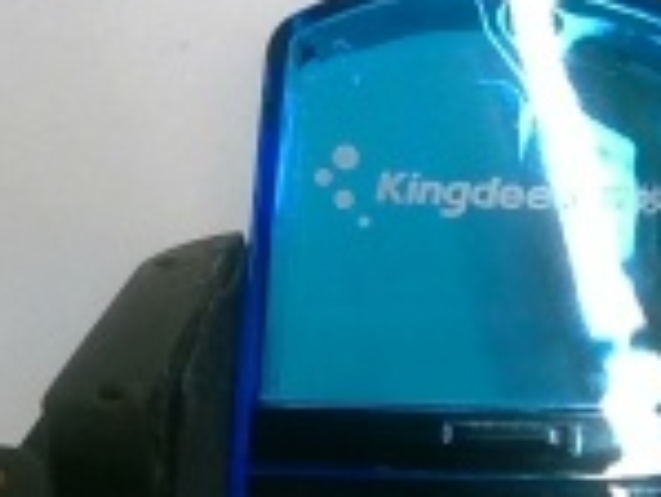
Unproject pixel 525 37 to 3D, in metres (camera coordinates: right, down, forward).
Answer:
(0.019, -0.020, 0.091)

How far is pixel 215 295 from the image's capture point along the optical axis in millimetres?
90

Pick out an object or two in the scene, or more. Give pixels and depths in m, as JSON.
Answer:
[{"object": "small translucent blue case", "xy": [503, 308], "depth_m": 0.088}]

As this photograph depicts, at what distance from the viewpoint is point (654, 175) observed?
88mm

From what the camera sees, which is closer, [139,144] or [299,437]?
[299,437]

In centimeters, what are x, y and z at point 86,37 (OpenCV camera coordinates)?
(-4.4, -3.9, 18.7)

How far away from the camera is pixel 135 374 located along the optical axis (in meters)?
0.08

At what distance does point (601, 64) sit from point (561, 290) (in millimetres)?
22

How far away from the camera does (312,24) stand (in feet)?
0.31

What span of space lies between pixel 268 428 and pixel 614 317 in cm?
3.4

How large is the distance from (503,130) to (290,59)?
0.02 m

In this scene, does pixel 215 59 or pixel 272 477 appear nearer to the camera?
pixel 272 477

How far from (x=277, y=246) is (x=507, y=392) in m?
0.03

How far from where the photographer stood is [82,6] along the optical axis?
0.620 ft

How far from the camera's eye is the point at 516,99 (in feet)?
0.30

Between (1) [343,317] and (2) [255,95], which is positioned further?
(2) [255,95]

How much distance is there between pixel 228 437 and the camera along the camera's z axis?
0.09 m

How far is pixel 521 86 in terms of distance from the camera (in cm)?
9.0
